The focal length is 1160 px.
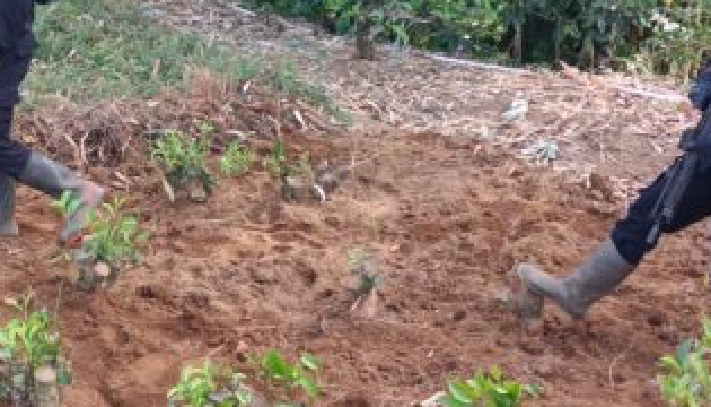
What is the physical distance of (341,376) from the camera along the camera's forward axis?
411cm

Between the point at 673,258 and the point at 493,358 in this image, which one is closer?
the point at 493,358

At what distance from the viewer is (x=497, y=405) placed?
11.0 ft

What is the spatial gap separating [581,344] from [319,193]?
1550mm

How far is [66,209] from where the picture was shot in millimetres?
4816

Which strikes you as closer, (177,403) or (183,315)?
(177,403)

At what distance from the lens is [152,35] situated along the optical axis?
24.2ft

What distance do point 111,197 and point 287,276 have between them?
116 centimetres

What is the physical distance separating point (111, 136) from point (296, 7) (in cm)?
310

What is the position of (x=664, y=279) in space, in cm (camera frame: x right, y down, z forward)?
(125, 30, 499)

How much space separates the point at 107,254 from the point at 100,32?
10.6 feet

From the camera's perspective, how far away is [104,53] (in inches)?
272

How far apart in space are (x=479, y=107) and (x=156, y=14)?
2.66 m

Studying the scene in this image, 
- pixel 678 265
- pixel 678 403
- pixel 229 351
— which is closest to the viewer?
pixel 678 403

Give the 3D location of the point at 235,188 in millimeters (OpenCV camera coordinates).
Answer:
(-582, -71, 5636)

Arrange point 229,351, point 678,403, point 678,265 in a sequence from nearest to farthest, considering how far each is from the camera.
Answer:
point 678,403, point 229,351, point 678,265

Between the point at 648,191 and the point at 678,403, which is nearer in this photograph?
the point at 678,403

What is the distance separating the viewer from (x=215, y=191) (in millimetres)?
5584

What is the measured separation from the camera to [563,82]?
23.0 feet

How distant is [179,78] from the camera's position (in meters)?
6.61

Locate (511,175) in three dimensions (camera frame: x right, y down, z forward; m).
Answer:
(0.76, -0.14, 5.91)

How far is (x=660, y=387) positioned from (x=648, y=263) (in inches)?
48.3

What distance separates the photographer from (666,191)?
417 cm
